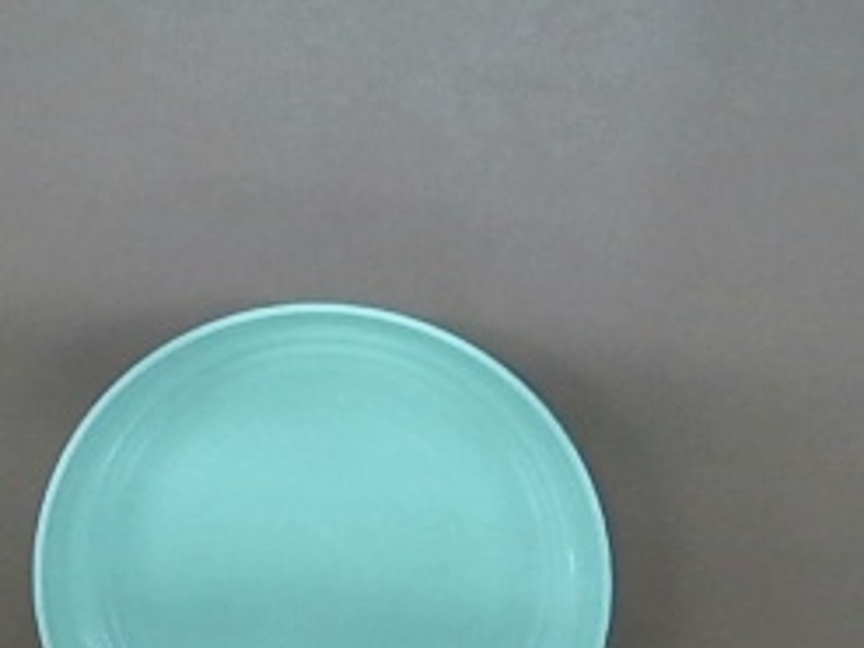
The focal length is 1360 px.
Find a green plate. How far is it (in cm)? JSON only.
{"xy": [327, 555], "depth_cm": 48.3}
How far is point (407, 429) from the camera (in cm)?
47.2
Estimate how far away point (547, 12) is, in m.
0.449
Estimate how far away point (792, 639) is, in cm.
48.8
